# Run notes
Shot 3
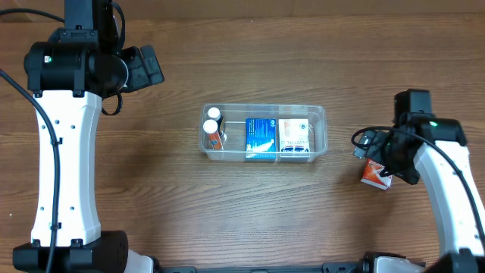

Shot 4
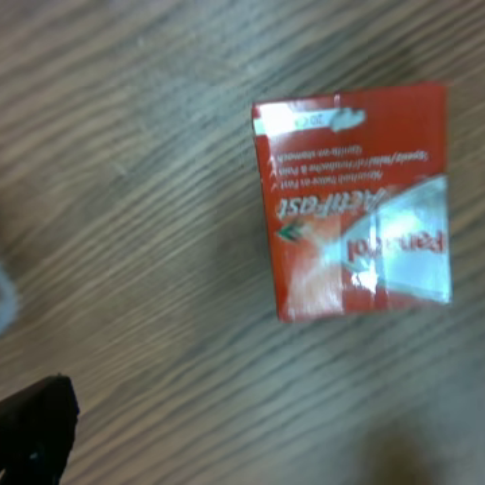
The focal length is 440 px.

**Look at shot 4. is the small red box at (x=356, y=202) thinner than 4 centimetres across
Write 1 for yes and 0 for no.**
0

